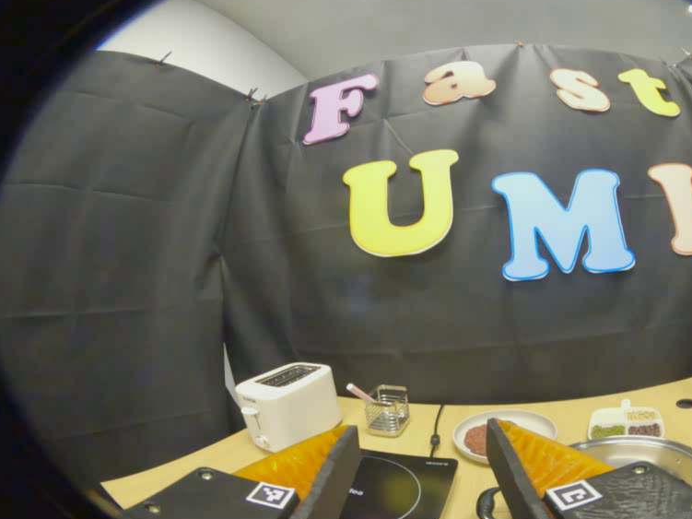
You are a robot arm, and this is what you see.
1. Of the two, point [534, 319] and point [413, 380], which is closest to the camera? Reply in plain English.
It looks like point [534, 319] is nearer.
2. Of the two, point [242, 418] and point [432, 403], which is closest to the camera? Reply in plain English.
It looks like point [432, 403] is nearer.
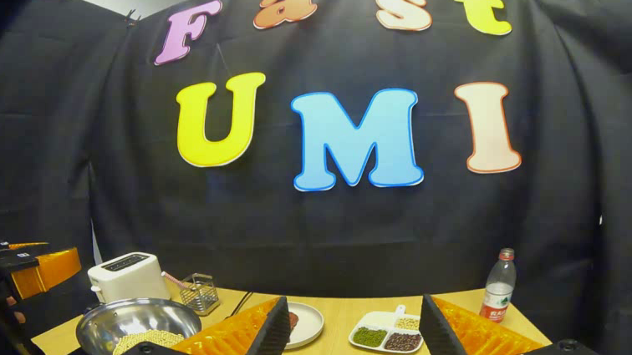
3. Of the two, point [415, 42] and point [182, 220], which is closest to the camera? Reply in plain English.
It looks like point [415, 42] is nearer.
